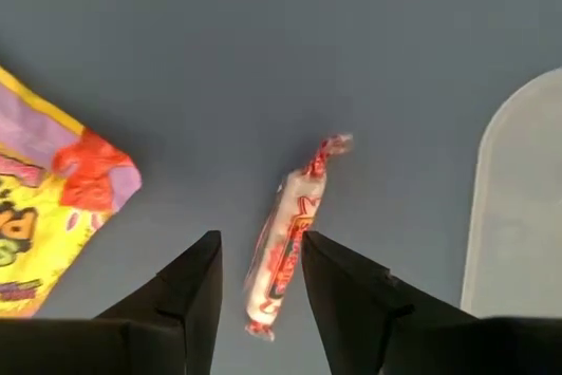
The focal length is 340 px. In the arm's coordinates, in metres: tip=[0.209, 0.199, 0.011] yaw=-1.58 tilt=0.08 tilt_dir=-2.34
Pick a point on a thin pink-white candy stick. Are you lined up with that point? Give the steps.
Thin pink-white candy stick: pixel (282, 248)
Spot straight below the gripper: (264, 231)
Error right in the image ≈ 0.007 m
Error up in the image ≈ -0.007 m
Image right, in the arm's axes = (cos(yaw), sin(yaw)) = (cos(-1.58), sin(-1.58)) = (-0.009, -1.000)
Image up, in the arm's axes = (-sin(yaw), cos(yaw)) = (1.000, -0.009)
Move = error right × image right + error up × image up = 0.007 × (-0.009, -1.000) + (-0.007) × (1.000, -0.009) = (-0.007, -0.007) m
Goal = tip + move = (0.209, 0.199) + (-0.007, -0.007) = (0.202, 0.192) m
Distance to move = √((-0.007)² + (-0.007)²) = 0.010 m
Lined up (within 0.02 m)? 0.010 < 0.02, so yes
